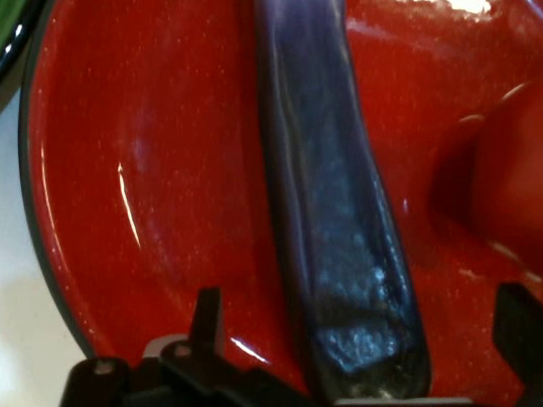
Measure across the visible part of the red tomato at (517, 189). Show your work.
Real span: about 5.5 cm
Endpoints: (517, 89), (517, 254)
Span in the image = 254 - 89 = 165 px
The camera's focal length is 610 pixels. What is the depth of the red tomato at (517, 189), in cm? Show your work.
Distance from the camera = focal length * real span / span in the image = 610 * 5.5 / 165 = 20.3 cm
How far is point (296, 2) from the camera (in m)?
0.208
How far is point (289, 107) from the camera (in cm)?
20.4
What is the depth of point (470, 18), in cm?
24.2
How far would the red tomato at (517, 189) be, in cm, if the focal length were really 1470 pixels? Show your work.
Distance from the camera = focal length * real span / span in the image = 1470 * 5.5 / 165 = 49.0 cm
